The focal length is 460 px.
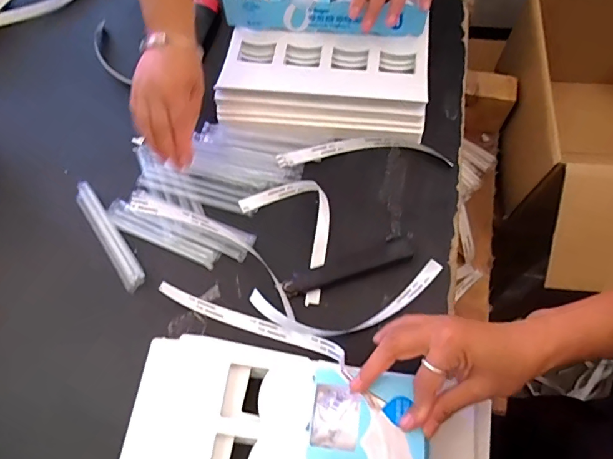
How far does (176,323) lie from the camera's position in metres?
0.505

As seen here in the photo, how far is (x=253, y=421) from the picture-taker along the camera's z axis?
42.9cm

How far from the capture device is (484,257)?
66.2cm

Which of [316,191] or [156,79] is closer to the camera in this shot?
[156,79]

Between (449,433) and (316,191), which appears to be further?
(316,191)

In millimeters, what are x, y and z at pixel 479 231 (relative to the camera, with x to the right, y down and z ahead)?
(258, 3, 683)

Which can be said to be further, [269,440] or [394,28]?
[394,28]

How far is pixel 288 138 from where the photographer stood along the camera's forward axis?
0.590 m

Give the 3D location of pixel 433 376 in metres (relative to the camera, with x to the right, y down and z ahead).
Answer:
(0.101, 0.118, 0.361)

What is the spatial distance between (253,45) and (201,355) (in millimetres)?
430

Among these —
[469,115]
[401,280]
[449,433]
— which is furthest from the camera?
[469,115]

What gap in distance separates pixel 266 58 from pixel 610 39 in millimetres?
598

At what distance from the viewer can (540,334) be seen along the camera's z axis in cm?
36.1

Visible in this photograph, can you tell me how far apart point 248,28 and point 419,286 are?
1.388ft

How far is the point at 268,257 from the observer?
21.11 inches

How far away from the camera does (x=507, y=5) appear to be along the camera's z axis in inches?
63.24

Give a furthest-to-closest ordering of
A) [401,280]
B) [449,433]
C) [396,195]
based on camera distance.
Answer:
[396,195], [401,280], [449,433]

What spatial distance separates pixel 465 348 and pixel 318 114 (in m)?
0.346

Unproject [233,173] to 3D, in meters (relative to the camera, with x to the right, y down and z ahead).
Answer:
(-0.092, -0.070, 0.575)

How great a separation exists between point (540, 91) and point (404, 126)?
216 millimetres

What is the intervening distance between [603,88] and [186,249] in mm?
820

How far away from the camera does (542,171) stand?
0.632 m

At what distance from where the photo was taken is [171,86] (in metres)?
0.507
